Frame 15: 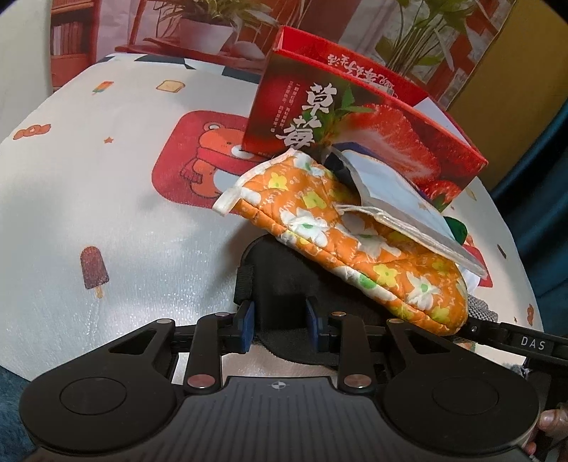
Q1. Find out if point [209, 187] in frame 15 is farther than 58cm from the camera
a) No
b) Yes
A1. a) No

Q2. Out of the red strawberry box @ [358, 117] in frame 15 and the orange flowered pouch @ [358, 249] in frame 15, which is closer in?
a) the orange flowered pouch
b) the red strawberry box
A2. a) the orange flowered pouch

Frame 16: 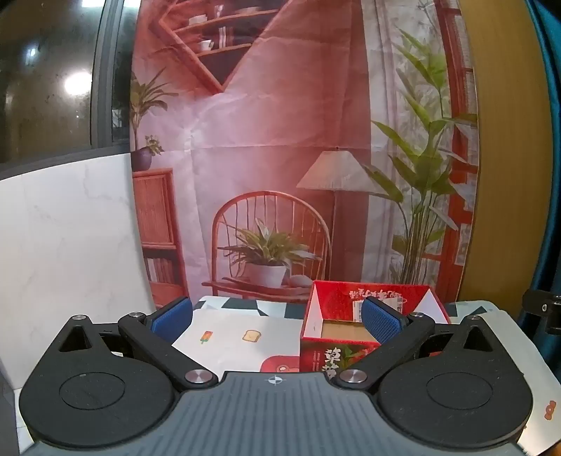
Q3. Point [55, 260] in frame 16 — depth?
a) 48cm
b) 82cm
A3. b) 82cm

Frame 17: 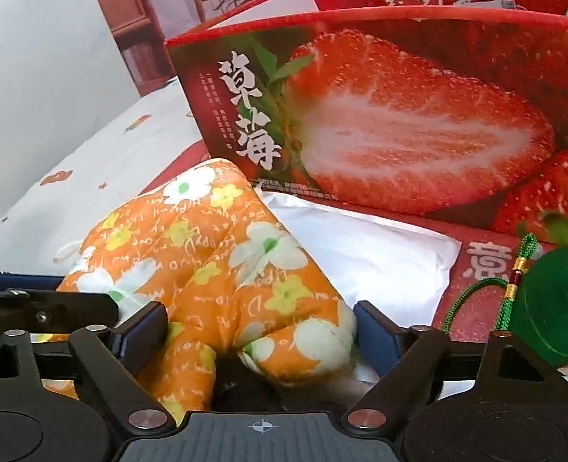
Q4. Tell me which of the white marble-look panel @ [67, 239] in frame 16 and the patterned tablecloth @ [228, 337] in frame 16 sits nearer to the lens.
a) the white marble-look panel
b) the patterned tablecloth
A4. b) the patterned tablecloth

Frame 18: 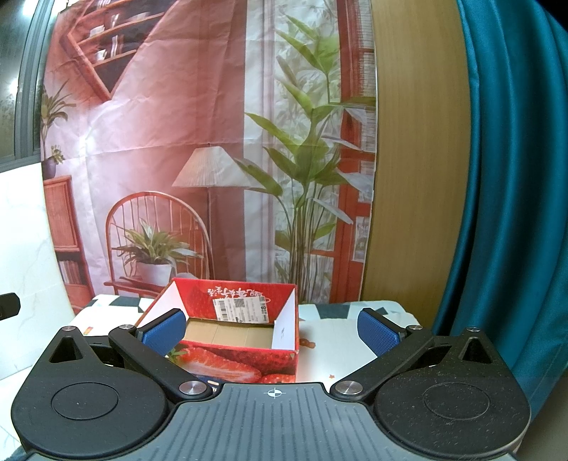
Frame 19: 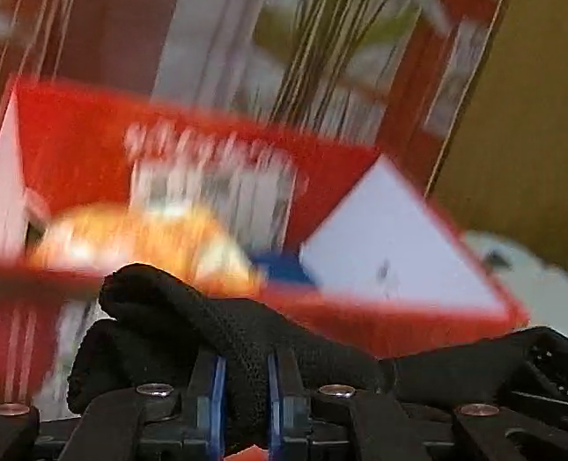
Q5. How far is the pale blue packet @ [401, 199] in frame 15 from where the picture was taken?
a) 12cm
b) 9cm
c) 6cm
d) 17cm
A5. d) 17cm

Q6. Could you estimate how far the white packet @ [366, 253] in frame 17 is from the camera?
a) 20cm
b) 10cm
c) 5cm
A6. a) 20cm

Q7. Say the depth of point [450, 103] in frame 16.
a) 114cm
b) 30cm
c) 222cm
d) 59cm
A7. d) 59cm

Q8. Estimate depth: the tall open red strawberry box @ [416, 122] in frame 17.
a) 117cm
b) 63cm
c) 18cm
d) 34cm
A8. c) 18cm

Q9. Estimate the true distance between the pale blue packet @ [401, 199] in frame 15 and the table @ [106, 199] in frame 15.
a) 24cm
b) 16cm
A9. a) 24cm

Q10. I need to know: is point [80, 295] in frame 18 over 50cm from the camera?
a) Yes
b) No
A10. a) Yes

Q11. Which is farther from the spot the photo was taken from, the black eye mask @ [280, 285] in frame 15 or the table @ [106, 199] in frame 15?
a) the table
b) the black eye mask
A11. a) the table

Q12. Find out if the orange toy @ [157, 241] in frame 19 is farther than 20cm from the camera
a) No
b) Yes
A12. b) Yes

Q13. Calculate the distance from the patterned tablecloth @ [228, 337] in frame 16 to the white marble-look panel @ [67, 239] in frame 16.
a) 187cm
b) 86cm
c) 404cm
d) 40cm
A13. b) 86cm

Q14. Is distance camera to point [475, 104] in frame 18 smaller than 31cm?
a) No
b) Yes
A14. a) No

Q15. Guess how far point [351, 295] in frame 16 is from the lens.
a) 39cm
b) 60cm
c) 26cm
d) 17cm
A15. b) 60cm

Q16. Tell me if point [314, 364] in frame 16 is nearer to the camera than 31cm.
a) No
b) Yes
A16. a) No

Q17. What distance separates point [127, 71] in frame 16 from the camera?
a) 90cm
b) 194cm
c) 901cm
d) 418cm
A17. a) 90cm

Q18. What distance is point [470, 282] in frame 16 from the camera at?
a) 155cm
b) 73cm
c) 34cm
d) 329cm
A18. b) 73cm

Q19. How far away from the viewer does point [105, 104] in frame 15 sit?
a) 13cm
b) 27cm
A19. b) 27cm

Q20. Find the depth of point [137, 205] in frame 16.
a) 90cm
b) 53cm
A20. a) 90cm

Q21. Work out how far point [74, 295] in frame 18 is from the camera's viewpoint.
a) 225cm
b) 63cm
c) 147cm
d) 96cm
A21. d) 96cm

